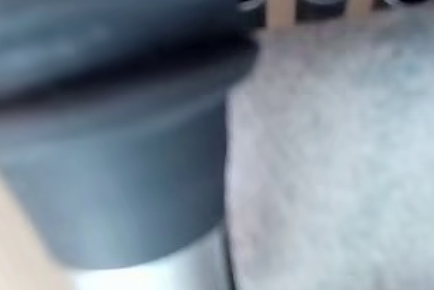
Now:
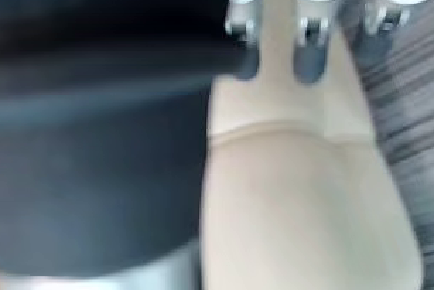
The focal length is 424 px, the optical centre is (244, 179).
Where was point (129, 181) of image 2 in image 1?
on the gripper
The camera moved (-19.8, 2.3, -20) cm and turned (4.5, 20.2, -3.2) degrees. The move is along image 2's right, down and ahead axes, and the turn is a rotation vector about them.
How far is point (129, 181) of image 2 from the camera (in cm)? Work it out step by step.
In image 1: it moves with the camera, so can't triangulate
Depth by eye ≈ 5.5 cm
